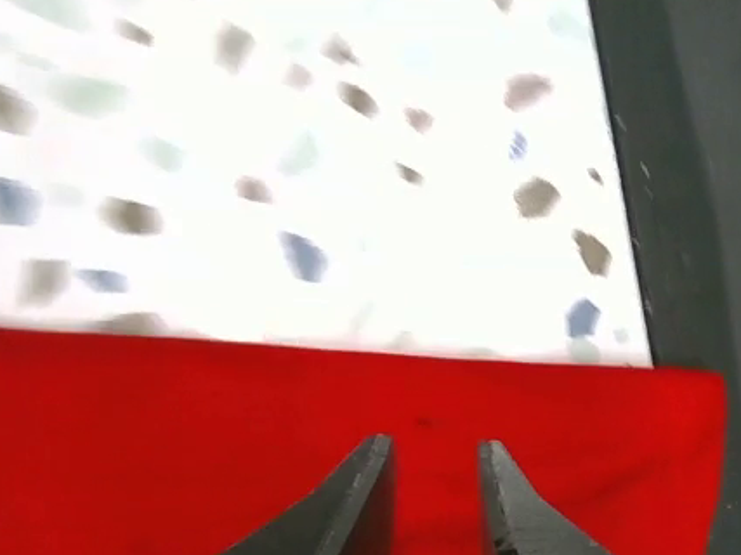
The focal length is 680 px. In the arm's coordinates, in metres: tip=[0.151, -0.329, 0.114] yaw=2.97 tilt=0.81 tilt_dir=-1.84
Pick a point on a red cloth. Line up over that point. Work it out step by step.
Red cloth: at (75, 457)
Where the gripper would land: (414, 395)
Error right in the picture ≈ -0.118 m
Error up in the picture ≈ -0.020 m
Picture right, in the arm's axes = (cos(yaw), sin(yaw)) = (cos(2.97), sin(2.97)) = (-0.985, 0.171)
Picture up, in the arm's axes = (-sin(yaw), cos(yaw)) = (-0.171, -0.985)
Move = error right * picture right + error up * picture up = -0.118 * (-0.985, 0.171) + (-0.020) * (-0.171, -0.985) = (0.120, 0.000) m
New position = tip + move = (0.151, -0.329) + (0.120, 0.000) = (0.271, -0.329) m
Length of the move = sqrt(0.120^2 + 0.000^2) = 0.120 m
Lined up already (within 0.02 m)? 0.120 >= 0.02, so no
